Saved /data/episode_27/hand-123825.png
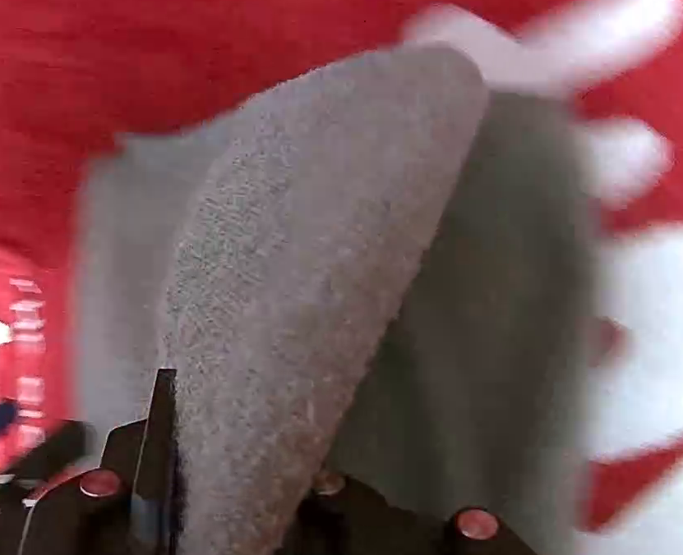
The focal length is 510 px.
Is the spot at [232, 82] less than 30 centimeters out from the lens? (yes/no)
Yes.
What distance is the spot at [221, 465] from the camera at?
Depth: 8.0 centimeters.
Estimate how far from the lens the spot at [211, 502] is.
About 7.6 centimeters from the camera.
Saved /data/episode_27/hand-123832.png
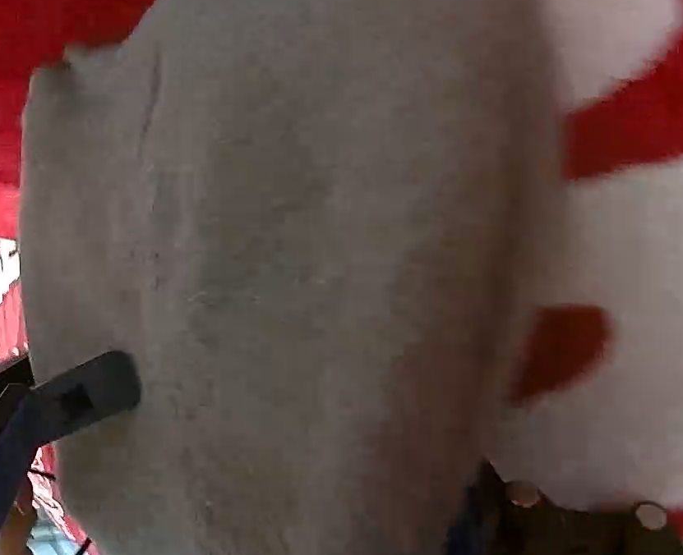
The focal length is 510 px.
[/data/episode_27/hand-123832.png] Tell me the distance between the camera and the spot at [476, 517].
Maybe 8.2 centimeters.
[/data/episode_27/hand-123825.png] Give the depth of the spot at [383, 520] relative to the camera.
That's 7.5 centimeters.
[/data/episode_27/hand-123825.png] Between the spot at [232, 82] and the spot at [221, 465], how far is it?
Somewhere around 22.5 centimeters.
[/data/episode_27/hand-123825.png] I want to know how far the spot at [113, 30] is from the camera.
The depth is 20.8 centimeters.
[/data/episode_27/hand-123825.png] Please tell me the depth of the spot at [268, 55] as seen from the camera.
Close to 24.1 centimeters.
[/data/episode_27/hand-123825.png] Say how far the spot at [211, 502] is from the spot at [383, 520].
Just about 2.8 centimeters.
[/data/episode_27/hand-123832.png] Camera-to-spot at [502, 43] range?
Around 9.1 centimeters.
